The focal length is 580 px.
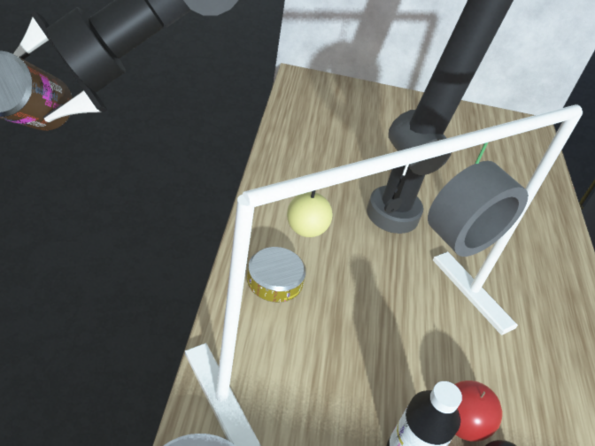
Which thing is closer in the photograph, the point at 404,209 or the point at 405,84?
the point at 404,209

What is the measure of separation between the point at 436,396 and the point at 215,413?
26.6cm

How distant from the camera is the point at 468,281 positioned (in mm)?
922

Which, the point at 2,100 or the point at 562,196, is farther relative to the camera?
the point at 562,196

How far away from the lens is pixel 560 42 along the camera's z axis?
123.1 cm

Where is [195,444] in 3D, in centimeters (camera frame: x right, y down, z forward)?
(-11.5, 24.9, 65.4)

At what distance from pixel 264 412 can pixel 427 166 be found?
0.439 m

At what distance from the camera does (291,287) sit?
32.75 inches

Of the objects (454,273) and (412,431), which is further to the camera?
(454,273)

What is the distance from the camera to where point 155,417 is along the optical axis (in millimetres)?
1451

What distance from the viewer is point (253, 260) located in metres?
0.853

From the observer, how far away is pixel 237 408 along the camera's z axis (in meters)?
0.709

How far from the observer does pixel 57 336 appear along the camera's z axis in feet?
5.146

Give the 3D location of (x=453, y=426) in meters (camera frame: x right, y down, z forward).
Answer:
(0.167, 0.218, 0.629)

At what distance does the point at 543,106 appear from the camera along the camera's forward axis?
133.5cm

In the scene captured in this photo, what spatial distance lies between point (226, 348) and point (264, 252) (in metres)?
0.255

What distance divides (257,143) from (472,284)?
47.3 cm
